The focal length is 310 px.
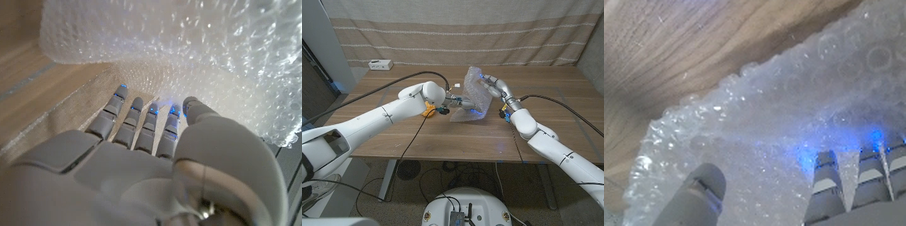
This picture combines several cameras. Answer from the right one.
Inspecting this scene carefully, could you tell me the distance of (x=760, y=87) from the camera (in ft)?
0.538

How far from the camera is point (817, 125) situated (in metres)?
0.149

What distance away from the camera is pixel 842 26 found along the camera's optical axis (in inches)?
5.01

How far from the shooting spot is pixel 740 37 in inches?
6.83

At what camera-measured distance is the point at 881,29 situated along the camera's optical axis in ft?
0.383

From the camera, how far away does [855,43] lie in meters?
0.125

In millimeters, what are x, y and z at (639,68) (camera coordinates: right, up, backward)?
(-75, 28, -240)

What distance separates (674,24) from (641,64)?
0.056 metres

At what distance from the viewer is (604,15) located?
21.7 cm

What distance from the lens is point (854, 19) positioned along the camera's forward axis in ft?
0.401

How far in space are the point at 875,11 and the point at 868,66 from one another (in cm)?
2.1

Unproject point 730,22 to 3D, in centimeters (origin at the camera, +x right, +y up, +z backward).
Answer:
(-1.0, 4.3, -17.0)

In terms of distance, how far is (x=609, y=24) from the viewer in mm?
222

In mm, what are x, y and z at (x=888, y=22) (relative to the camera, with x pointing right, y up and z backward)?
(53, 33, -114)
